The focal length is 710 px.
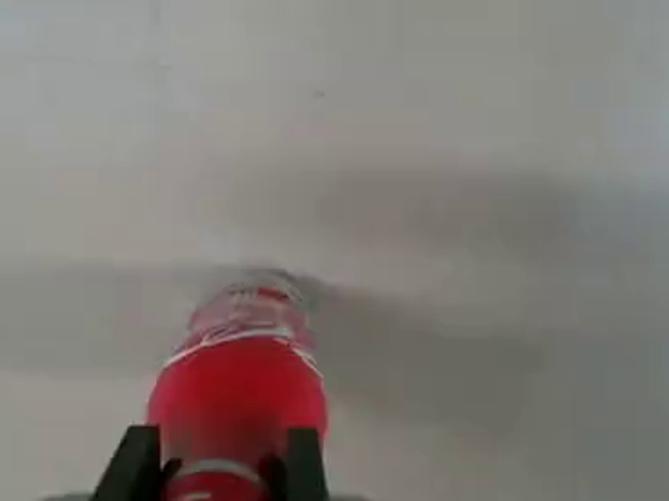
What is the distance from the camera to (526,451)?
1.097ft

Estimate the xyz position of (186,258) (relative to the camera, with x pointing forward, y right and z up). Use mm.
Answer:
(305, -65, -4)

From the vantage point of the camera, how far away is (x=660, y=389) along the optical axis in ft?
1.095

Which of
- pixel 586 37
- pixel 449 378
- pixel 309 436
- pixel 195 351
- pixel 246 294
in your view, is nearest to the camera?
pixel 309 436

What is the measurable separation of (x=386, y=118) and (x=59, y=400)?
0.193 m

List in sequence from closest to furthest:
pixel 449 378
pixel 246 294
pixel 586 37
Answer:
pixel 246 294 < pixel 586 37 < pixel 449 378

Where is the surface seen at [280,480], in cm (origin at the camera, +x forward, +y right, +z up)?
(15.0, -1.2, -4.9)

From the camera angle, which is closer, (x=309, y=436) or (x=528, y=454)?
(x=309, y=436)

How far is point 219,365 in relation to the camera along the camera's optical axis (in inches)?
7.54

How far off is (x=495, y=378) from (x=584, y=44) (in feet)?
0.489

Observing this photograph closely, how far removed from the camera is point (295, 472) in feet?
0.415

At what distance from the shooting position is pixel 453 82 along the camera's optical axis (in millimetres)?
301

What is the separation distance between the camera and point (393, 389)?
32.4cm

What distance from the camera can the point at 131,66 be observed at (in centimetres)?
28.9

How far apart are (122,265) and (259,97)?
0.095 meters

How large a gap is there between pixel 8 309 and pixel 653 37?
0.301 metres

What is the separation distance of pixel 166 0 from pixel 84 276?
12.4cm

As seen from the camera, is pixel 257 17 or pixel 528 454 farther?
pixel 528 454

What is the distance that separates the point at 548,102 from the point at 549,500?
18.2cm

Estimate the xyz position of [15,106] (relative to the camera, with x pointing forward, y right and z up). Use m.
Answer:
(0.287, -0.136, 0.062)

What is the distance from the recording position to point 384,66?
11.72 inches

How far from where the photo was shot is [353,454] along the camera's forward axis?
0.328m

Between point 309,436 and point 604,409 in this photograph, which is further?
point 604,409
